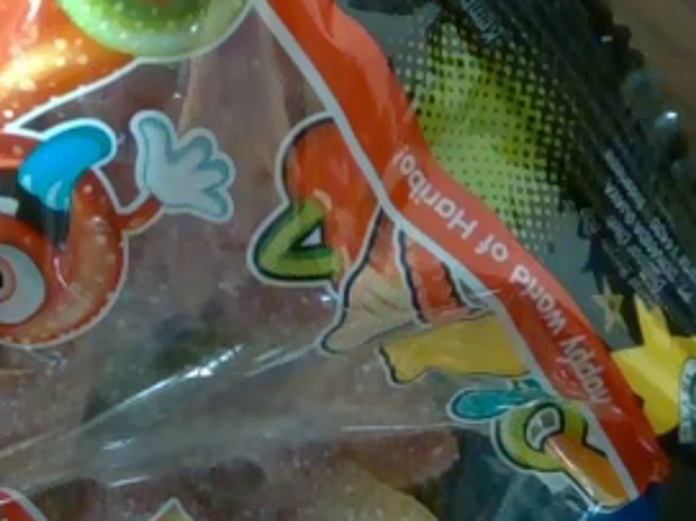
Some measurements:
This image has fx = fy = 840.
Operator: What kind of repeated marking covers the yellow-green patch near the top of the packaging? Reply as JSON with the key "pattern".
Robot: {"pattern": "dots"}
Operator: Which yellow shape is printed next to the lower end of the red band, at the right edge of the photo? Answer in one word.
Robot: Star
Operator: Say the depth of the surface at <29, 60>.
Robot: 7.2 cm
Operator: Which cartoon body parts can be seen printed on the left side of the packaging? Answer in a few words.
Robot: An eye and a hand
Operator: what depth is the surface at <681, 39> at
Robot: 13.6 cm
Operator: Tell me how far into the scene the gummy bag at <129, 242> sits, measured from the camera.
Robot: 8.2 cm
